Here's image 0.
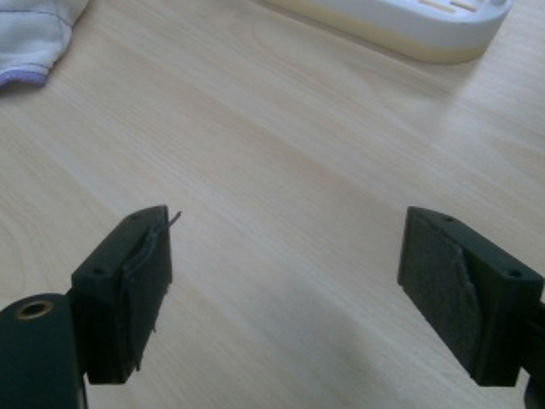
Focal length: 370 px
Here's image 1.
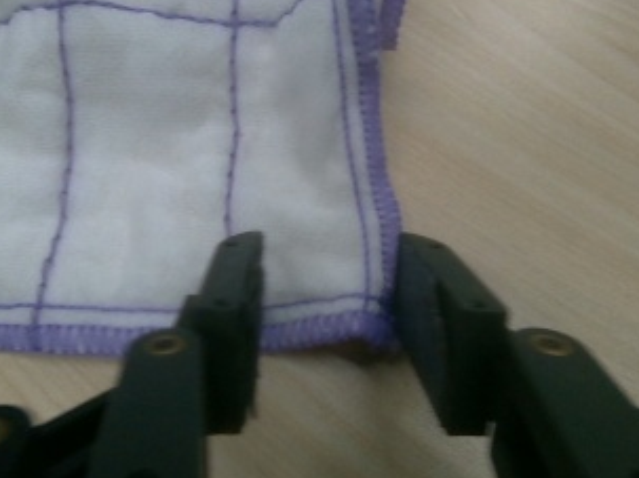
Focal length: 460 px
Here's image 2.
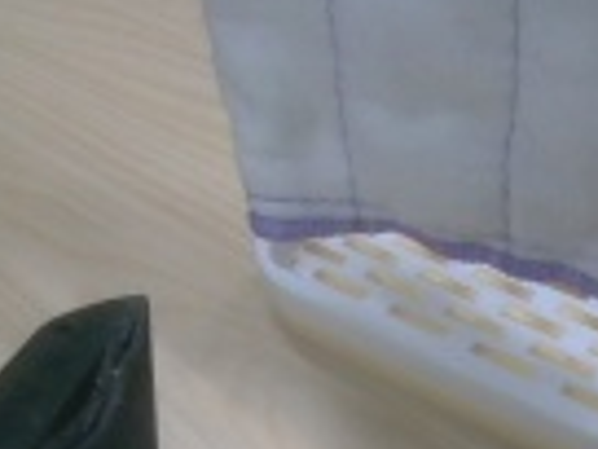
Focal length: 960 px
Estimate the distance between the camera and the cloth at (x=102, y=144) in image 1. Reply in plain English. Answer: The cloth at (x=102, y=144) in image 1 sits about 10.8 cm away.
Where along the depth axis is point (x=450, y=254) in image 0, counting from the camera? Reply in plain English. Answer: About 8.3 cm from the camera.
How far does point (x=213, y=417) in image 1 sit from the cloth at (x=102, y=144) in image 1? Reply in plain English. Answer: The distance is about 7.2 cm.
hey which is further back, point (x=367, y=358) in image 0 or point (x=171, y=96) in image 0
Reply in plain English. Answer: Point (x=171, y=96) in image 0 is the more distant one.
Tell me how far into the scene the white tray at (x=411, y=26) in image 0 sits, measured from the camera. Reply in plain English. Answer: It's 20.4 cm away.
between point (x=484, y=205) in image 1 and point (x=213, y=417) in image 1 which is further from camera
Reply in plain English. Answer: Point (x=484, y=205) in image 1 is further.
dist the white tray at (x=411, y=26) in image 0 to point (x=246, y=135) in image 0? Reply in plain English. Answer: ~11.0 cm
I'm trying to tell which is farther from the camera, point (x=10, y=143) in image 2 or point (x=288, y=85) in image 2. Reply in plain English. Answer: Point (x=10, y=143) in image 2, by depth.
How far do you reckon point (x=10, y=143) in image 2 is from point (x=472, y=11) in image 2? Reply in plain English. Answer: They're about 27.8 cm apart.
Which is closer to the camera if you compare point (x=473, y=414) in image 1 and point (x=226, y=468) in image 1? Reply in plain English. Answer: Point (x=473, y=414) in image 1.
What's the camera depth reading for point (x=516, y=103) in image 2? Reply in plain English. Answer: Close to 21.4 cm.
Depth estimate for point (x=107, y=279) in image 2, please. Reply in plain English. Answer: About 36.3 cm from the camera.
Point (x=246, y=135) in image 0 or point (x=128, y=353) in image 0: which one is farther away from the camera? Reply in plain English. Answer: Point (x=246, y=135) in image 0 lies farther out.
